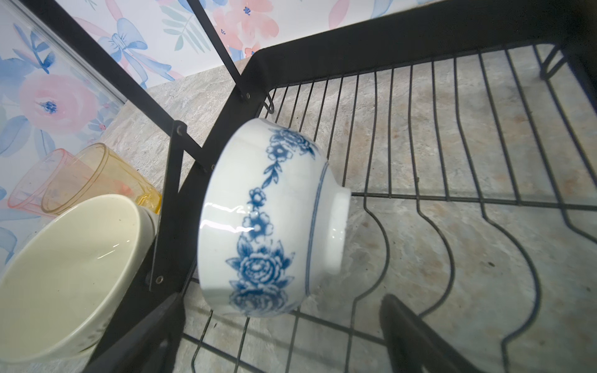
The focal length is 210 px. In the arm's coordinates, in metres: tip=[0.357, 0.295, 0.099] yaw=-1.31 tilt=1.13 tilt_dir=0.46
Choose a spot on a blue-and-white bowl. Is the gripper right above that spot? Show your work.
Blue-and-white bowl: pixel (268, 219)
Going straight down, the gripper lands at: (279, 306)
Error right in the image ≈ 0.007 m (as if seen from straight overhead; perspective puts the point's pixel left of the landing spot)
Error up in the image ≈ 0.025 m
Image right, in the arm's axes = (cos(yaw), sin(yaw)) = (cos(-1.31), sin(-1.31)) = (0.258, -0.966)
Image up, in the arm's axes = (-sin(yaw), cos(yaw)) = (0.966, 0.258)
Move = error right × image right + error up × image up = 0.007 × (0.258, -0.966) + 0.025 × (0.966, 0.258) = (0.026, 0.000) m
New position = tip + move = (0.357, 0.295) + (0.026, 0.000) = (0.383, 0.295) m
Distance to move = √(0.026² + 0.000²) = 0.026 m
Lined up (within 0.02 m)? 0.026 ≥ 0.02, so no
